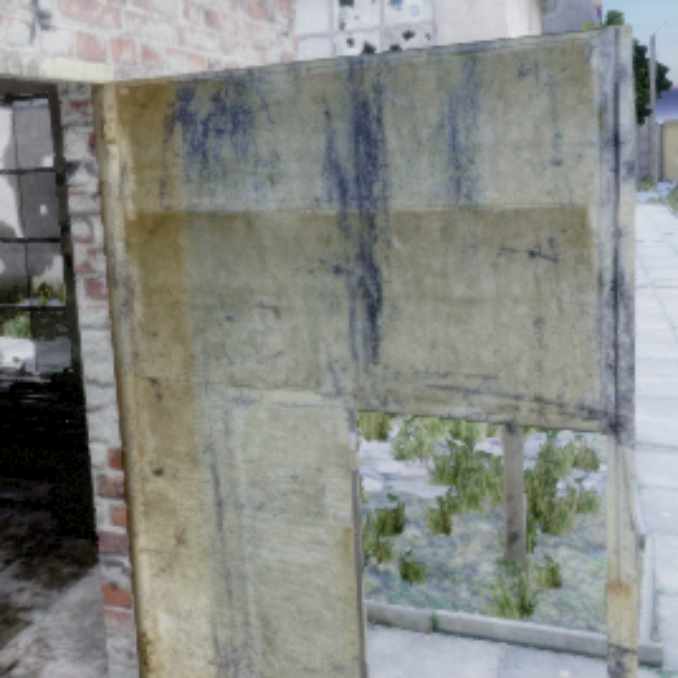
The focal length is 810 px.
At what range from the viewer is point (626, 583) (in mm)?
3964

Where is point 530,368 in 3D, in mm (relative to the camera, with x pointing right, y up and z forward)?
(859, -108, 3873)

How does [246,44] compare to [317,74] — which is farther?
[246,44]

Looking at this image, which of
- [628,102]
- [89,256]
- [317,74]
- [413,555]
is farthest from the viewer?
[413,555]

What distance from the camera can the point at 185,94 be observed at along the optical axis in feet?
13.6

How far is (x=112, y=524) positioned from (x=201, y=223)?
2028mm

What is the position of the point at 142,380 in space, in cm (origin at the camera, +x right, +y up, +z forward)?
(-116, -22, 469)

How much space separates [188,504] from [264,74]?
2479mm

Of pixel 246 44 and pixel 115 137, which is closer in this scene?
pixel 115 137

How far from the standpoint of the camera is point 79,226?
4632 mm

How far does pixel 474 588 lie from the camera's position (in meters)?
6.83

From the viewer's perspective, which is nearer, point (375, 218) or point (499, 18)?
point (375, 218)

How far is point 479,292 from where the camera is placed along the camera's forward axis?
3.87m

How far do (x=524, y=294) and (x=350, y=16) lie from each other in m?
28.3

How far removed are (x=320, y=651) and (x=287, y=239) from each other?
227cm

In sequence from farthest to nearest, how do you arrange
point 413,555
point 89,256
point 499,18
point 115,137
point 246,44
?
point 499,18, point 413,555, point 246,44, point 89,256, point 115,137

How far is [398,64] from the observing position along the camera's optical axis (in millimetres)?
3729

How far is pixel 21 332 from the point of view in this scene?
16115 millimetres

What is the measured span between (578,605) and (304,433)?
3.29m

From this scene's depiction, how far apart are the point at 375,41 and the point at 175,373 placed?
30515 millimetres

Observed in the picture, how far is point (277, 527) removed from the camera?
458 centimetres

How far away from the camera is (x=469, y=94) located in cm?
365

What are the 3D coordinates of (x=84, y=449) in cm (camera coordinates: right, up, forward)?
(-237, -98, 743)
